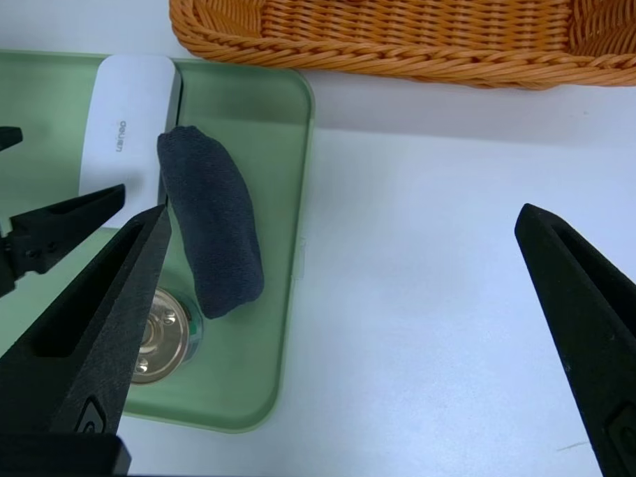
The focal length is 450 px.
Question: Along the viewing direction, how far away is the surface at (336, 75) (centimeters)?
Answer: Around 34.9 cm.

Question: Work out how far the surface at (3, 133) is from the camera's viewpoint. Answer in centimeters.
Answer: Around 28.8 cm.

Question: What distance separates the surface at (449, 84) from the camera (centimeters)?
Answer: Around 34.1 cm.

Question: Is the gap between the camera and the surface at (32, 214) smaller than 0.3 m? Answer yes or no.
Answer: Yes.

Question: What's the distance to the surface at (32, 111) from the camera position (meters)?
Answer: Around 0.361 m.

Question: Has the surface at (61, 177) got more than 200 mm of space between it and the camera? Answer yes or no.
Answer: Yes.

